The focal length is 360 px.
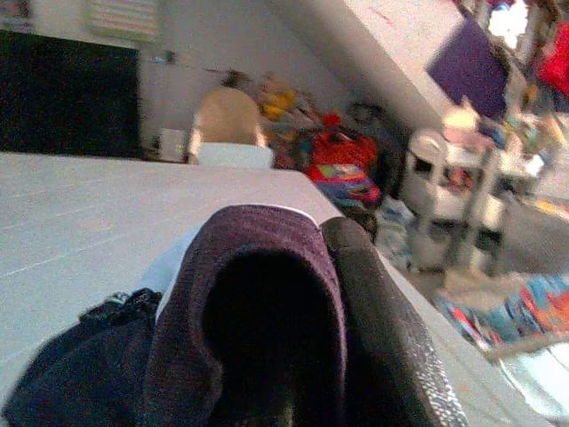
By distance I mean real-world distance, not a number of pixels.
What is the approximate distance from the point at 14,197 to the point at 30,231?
4.99 inches

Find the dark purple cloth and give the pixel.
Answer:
(186,334)

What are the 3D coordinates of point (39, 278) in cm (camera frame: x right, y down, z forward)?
(-24.3, 6.9, 35.9)

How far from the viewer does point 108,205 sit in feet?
1.852

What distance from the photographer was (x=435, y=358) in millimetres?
60

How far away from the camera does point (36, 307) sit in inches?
12.57

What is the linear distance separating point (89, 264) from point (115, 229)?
9.6 cm

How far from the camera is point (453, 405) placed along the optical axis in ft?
0.186

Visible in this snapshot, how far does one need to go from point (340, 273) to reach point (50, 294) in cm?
35.9

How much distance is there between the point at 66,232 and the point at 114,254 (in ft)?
0.275

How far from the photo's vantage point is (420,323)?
6.6cm

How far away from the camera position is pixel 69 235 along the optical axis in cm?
45.4

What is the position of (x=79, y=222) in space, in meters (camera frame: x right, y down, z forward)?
(-0.277, 0.019, 0.490)

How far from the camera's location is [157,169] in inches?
33.17

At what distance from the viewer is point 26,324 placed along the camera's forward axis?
11.75 inches
